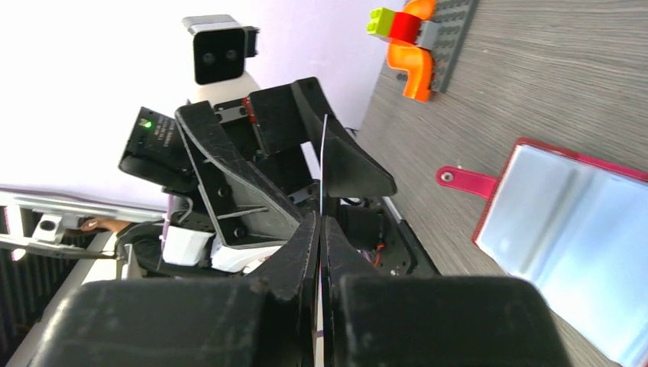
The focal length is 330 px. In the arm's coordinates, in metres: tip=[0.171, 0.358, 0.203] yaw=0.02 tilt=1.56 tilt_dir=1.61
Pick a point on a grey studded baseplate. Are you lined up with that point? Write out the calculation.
Grey studded baseplate: pixel (451, 34)
Spot straight below the gripper: (601, 276)
Offset right in the image ≈ -0.012 m
Offset up in the image ≈ 0.303 m
Image right, in the arm's axes = (cos(yaw), sin(yaw)) = (cos(0.02), sin(0.02)) = (1.000, 0.020)
Image up, in the arm's axes = (-sin(yaw), cos(yaw)) = (-0.020, 1.000)
Move = offset right * image right + offset up * image up = -0.012 * (1.000, 0.020) + 0.303 * (-0.020, 1.000) = (-0.018, 0.303) m
New position = tip + move = (0.171, 0.358) + (-0.018, 0.303) = (0.153, 0.661) m
Distance to move = sqrt((-0.018)^2 + 0.303^2) = 0.304 m
Lined up (within 0.02 m)? 0.304 >= 0.02, so no
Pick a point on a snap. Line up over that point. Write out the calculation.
Snap: pixel (447, 177)
Spot straight below the gripper: (601, 276)
Offset right in the image ≈ -0.067 m
Offset up in the image ≈ 0.121 m
Image right, in the arm's axes = (cos(yaw), sin(yaw)) = (cos(0.02), sin(0.02)) = (1.000, 0.020)
Image up, in the arm's axes = (-sin(yaw), cos(yaw)) = (-0.020, 1.000)
Move = offset right * image right + offset up * image up = -0.067 * (1.000, 0.020) + 0.121 * (-0.020, 1.000) = (-0.069, 0.120) m
New position = tip + move = (0.171, 0.358) + (-0.069, 0.120) = (0.102, 0.478) m
Distance to move = sqrt((-0.069)^2 + 0.120^2) = 0.138 m
Lined up before the move (within 0.02 m)? 0.138 >= 0.02, so no
